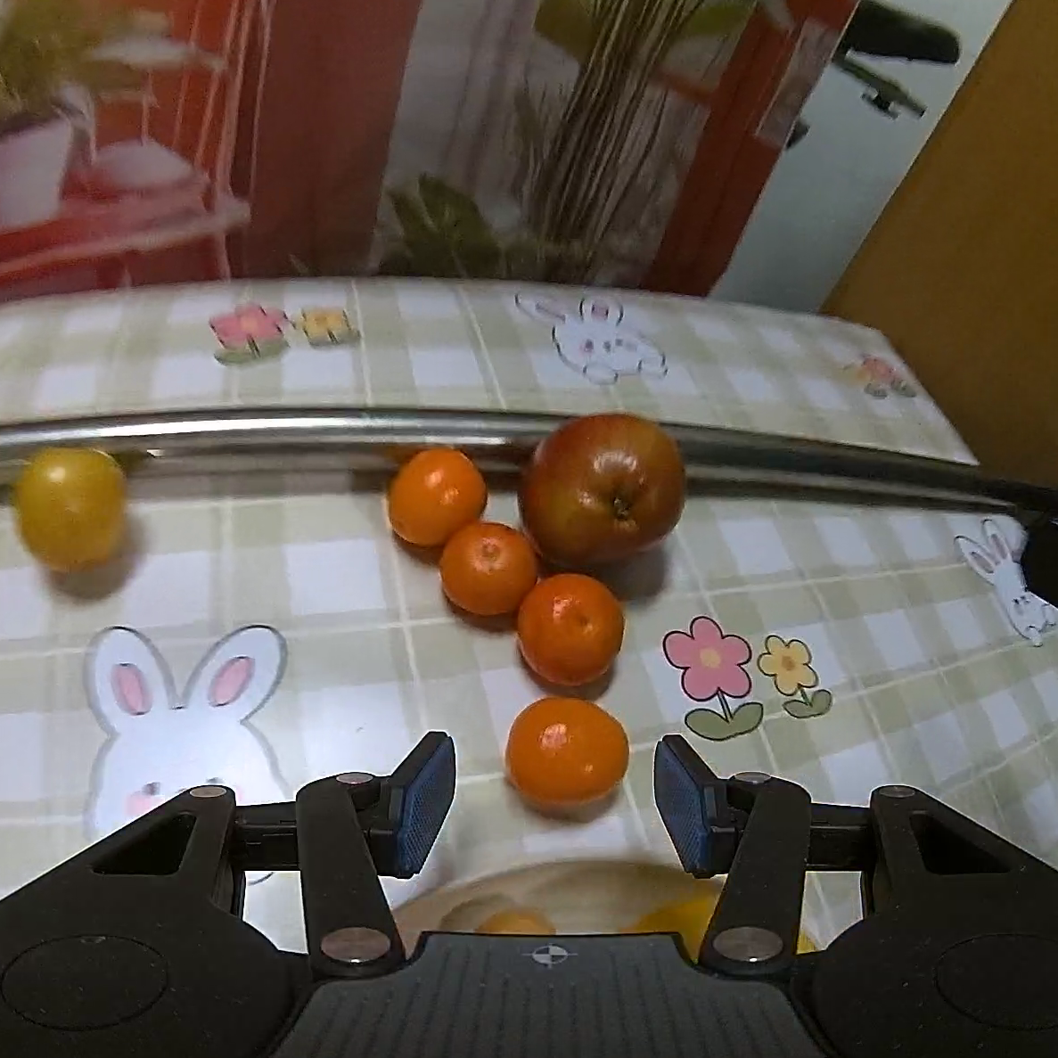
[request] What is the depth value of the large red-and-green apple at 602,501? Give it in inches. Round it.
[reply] About 9 in.
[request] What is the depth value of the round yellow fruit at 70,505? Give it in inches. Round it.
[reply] About 7 in.
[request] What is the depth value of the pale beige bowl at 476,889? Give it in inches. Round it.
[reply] About 7 in.
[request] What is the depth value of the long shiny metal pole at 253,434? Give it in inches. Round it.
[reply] About 9 in.
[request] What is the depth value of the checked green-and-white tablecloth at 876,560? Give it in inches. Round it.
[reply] About 13 in.
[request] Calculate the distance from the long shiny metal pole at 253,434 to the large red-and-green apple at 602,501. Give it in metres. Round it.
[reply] About 0.14 m.
